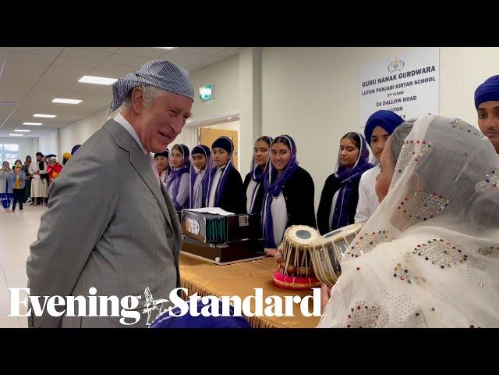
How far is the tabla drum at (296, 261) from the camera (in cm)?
178.6
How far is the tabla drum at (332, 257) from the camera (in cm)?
158.3
